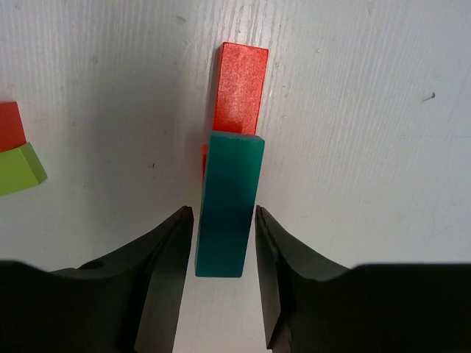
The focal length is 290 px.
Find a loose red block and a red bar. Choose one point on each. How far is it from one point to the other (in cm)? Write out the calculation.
Loose red block: pixel (11, 123), depth ≈ 16.1 cm
Red bar: pixel (241, 87), depth ≈ 15.9 cm
Offset across the image ≈ 13.1 cm
Depth offset = 16.1 - 15.9 = 0.2 cm
Total distance = √(offset across the image² + depth offset²) = √(13.1² + 0.2²) = 13.1 cm
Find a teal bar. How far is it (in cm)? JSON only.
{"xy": [229, 202], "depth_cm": 13.8}
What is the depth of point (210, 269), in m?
0.150
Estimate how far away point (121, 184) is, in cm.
19.2
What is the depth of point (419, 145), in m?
0.212
